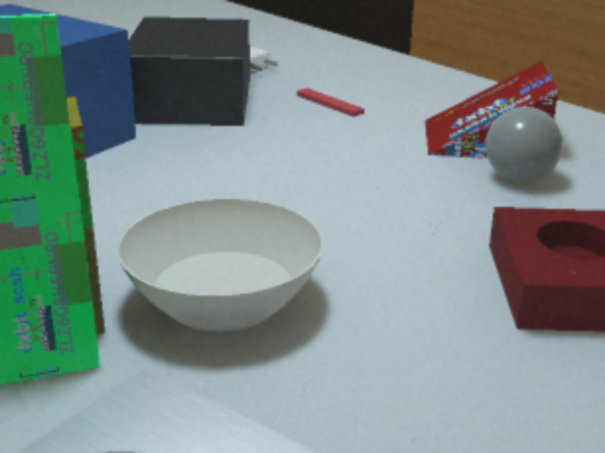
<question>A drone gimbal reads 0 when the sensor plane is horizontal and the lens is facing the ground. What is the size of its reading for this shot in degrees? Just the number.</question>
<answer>63</answer>
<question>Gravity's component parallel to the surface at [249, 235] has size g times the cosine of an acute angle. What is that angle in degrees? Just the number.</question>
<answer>34</answer>
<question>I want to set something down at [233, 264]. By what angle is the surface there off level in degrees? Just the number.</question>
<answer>0</answer>
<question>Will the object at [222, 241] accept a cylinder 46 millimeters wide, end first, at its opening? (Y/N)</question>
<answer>Y</answer>
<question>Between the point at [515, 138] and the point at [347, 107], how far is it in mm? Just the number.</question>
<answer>179</answer>
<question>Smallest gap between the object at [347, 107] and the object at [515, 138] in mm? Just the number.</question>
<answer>134</answer>
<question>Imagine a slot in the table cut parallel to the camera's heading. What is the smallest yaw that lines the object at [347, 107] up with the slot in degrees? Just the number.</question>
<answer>43</answer>
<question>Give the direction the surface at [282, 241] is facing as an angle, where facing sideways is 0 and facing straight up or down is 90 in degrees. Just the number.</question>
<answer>33</answer>
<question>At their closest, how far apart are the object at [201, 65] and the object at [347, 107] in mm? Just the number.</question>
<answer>40</answer>
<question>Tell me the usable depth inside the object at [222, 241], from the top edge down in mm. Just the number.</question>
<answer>24</answer>
